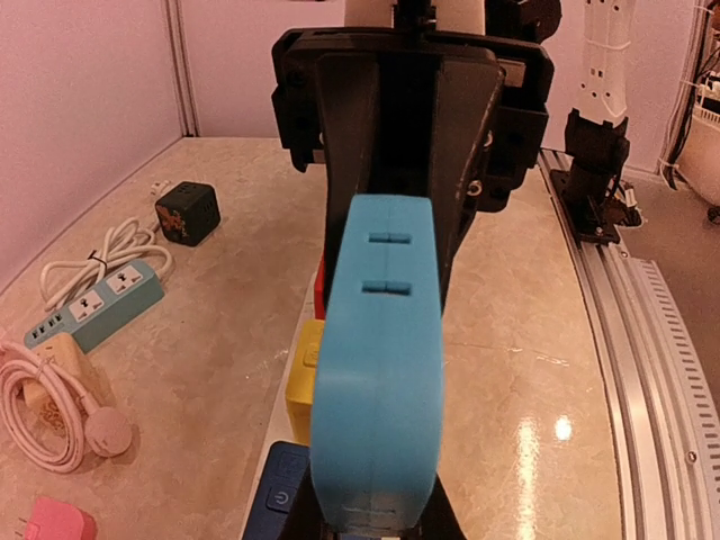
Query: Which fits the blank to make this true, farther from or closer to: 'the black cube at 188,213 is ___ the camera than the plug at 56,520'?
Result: farther from
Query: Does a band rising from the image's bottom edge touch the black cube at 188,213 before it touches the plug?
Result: no
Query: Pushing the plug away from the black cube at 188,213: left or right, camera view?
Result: left
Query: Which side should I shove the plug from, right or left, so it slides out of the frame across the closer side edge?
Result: right
